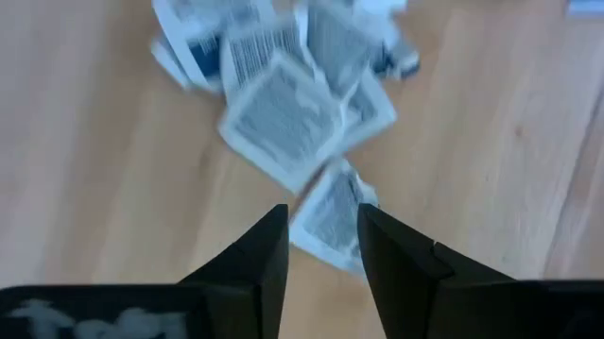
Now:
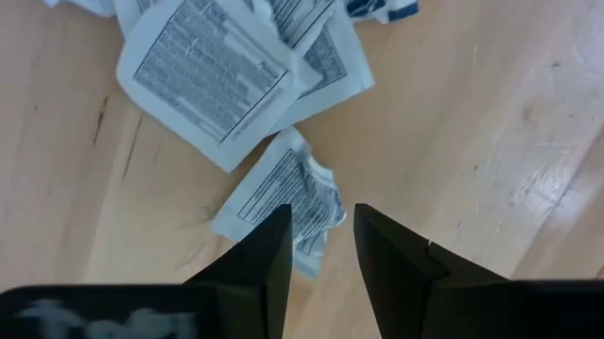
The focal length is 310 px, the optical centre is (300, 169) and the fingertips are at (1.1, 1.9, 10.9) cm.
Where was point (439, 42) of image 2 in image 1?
[440, 87]
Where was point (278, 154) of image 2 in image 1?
[332, 178]
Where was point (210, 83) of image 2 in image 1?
[285, 128]
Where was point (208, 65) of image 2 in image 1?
[284, 115]
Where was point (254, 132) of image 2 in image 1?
[315, 161]
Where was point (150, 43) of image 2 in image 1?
[245, 106]
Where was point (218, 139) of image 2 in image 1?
[289, 168]
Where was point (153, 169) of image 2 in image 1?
[240, 195]
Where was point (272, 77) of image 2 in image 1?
[327, 121]
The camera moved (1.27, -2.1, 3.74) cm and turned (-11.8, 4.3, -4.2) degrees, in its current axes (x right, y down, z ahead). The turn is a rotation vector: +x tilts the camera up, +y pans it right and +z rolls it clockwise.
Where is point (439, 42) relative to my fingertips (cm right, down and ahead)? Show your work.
Same point in image 1: (440, 87)
Lens distortion: small, but the parallax is too slight for a reliable depth
Estimated depth: about 11.1 cm
Right of the camera = (x - centre x) * depth / focal length = (439 - 300) * 11.1 / 310 = 5.0 cm
Down from the camera = (y - centre y) * depth / focal length = (42 - 169) * 11.1 / 310 = -4.5 cm
Offset = (right, down, depth) - fingertips = (5.0, -4.5, 11.1) - (1.1, 1.9, 10.9) = (3.9, -6.4, 0.2) cm
Would closing now pinch that exact spot? no
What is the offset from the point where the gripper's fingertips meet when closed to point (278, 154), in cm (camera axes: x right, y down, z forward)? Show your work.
Same point in image 1: (332, 178)
Lens distortion: small
With the camera's turn undone = (332, 178) rotated by (11.8, -4.3, 4.2) degrees = (310, 115)
Parallax in y = 115 - 154 = -39 px
Pixels from centre = 115 - 169 = -54 px
Depth = (focal length * move down - pixels from centre * move ahead) / parallax = (310 * (-2.1) - (-54) * 3.74) / (-39) = (-651 - (-201.96)) / (-39) = -449.04 / (-39) = 11.5 cm
Right of the camera = (x - centre x) * depth / focal length = (278 - 300) * 11.5 / 310 = -0.8 cm
Down from the camera = (y - centre y) * depth / focal length = (154 - 169) * 11.5 / 310 = -0.6 cm
Offset = (right, down, depth) - fingertips = (-0.8, -0.6, 11.5) - (1.1, 1.9, 10.9) = (-1.9, -2.5, 0.6) cm
Would closing now pinch that exact spot? no
